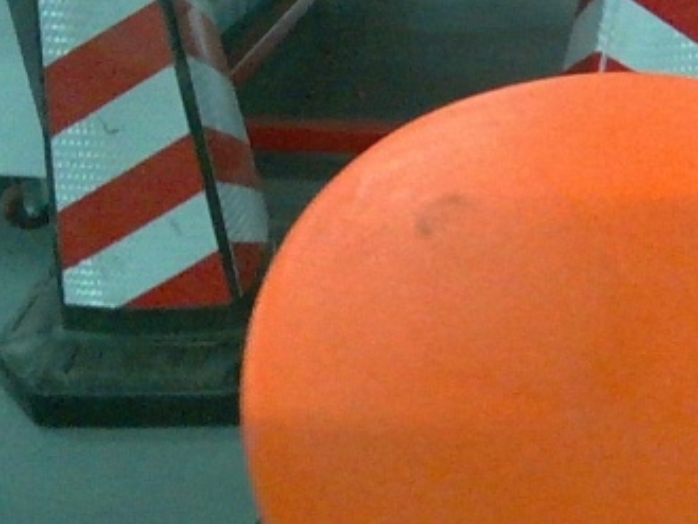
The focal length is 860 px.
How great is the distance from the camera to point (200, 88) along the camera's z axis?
2.957 ft

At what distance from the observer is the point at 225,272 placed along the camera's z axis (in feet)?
3.166

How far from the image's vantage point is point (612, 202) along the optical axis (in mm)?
83

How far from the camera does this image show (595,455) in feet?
0.233

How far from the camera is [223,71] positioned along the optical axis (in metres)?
0.982

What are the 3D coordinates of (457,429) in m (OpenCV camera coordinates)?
(0.009, 0.015, 0.075)

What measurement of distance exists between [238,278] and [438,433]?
913 millimetres

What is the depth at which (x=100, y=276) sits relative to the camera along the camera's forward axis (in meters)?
0.972

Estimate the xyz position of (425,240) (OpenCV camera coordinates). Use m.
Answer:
(0.008, -0.002, 0.085)

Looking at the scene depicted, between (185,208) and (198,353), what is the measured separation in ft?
0.530

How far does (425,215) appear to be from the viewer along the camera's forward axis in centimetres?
8.7

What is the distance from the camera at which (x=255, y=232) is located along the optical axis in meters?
1.037

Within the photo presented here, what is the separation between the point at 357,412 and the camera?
0.077m

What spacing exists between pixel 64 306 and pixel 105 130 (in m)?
0.215

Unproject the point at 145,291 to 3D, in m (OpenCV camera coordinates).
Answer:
(-0.216, 0.032, 0.975)

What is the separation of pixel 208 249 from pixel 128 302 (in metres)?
0.110

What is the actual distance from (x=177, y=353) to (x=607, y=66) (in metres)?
0.554
